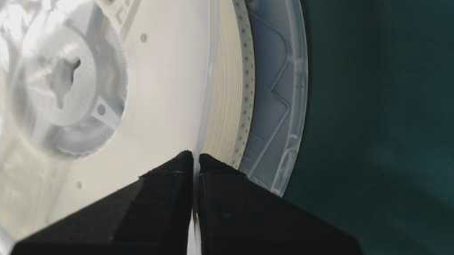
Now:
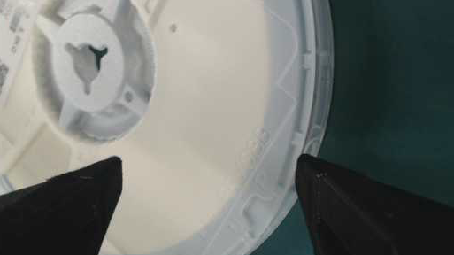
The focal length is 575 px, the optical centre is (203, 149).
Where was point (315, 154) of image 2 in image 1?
moved
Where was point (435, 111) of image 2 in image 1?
out of view
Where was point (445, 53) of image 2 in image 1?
out of view
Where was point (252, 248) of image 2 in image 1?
out of view
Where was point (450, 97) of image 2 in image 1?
out of view
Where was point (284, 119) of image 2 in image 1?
moved
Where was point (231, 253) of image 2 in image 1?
out of view
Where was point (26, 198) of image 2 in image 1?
on the gripper
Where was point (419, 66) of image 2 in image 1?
out of view
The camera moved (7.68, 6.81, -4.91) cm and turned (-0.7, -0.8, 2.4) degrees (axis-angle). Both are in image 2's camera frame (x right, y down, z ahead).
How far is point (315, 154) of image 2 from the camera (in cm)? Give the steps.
Match in image 1: it moved, so can't triangulate
Depth by eye: about 16.7 cm
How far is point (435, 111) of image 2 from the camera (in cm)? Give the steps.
Match in image 1: out of view, so can't triangulate
Depth by eye: about 15.0 cm
